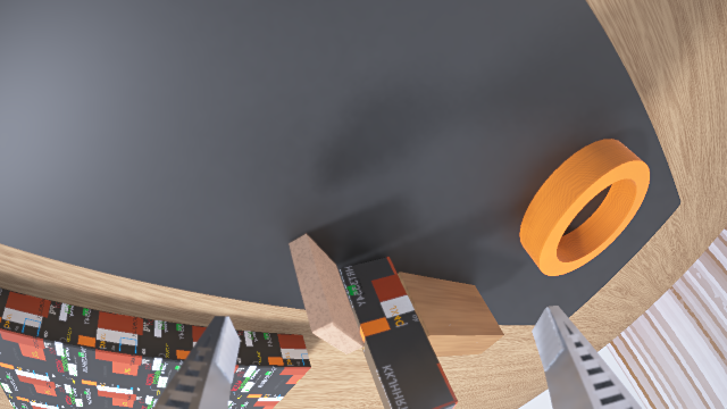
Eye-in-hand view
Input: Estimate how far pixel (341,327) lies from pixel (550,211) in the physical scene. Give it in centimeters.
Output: 14.0
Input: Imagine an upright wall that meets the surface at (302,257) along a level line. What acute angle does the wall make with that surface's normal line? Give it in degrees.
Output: 90
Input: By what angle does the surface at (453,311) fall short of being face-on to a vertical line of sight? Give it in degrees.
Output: 90
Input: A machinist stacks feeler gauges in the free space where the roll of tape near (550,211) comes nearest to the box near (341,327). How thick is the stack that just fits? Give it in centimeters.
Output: 12.3
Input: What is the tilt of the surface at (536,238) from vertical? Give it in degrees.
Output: 0
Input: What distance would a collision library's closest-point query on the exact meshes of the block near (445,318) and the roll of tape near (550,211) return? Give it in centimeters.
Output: 4.5
